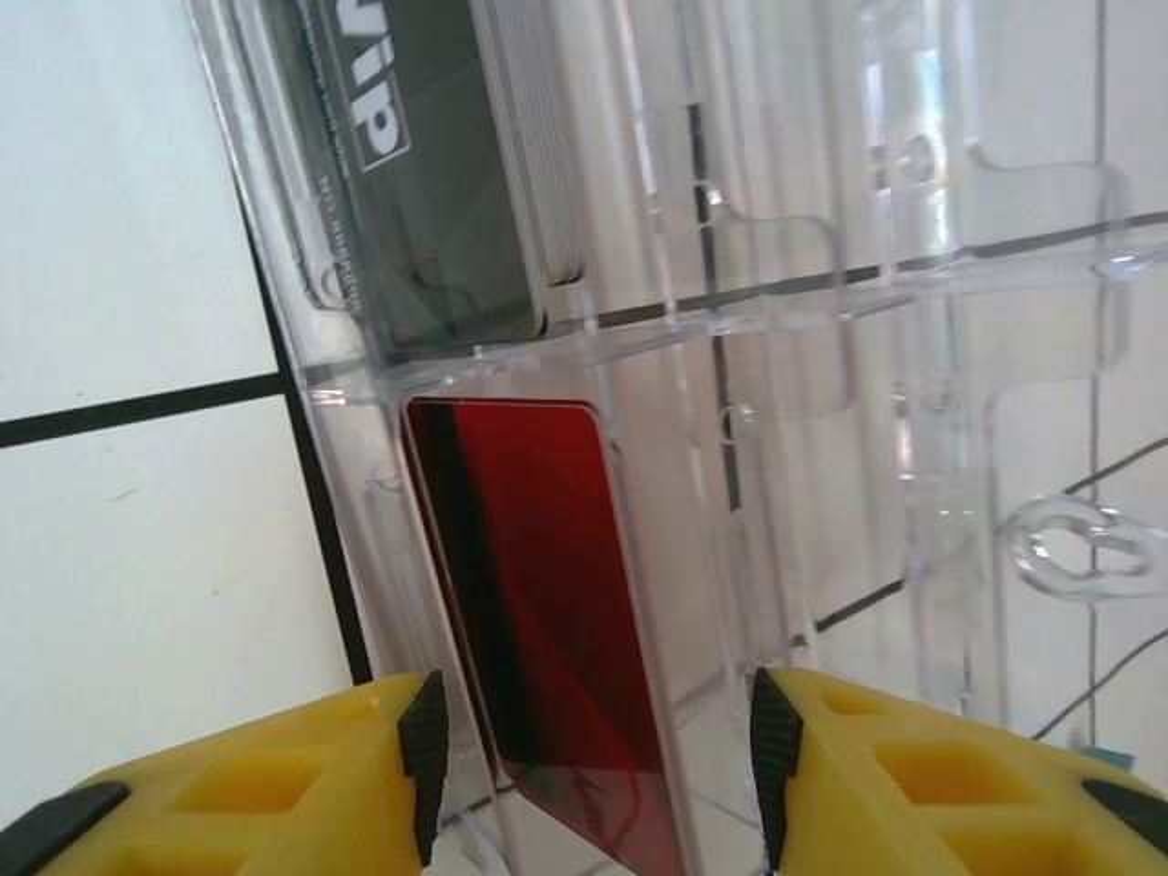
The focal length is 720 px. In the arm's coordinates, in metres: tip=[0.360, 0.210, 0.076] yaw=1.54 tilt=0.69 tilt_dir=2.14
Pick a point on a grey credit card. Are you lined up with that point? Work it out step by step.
Grey credit card: pixel (384, 77)
Spot straight below the gripper: (440, 606)
Gap right in the image ≈ -0.016 m
Gap up in the image ≈ 0.085 m
Image right, in the arm's axes = (cos(yaw), sin(yaw)) = (cos(1.54), sin(1.54)) = (0.031, 1.000)
Image up, in the arm's axes = (-sin(yaw), cos(yaw)) = (-1.000, 0.031)
Move = gap right × image right + gap up × image up = -0.016 × (0.031, 1.000) + 0.085 × (-1.000, 0.031) = (-0.085, -0.013) m
Target = tip + move = (0.360, 0.210) + (-0.085, -0.013) = (0.275, 0.197) m
Distance to move = √((-0.085)² + (-0.013)²) = 0.086 m
Lined up (within 0.02 m)? 0.086 ≥ 0.02, so no
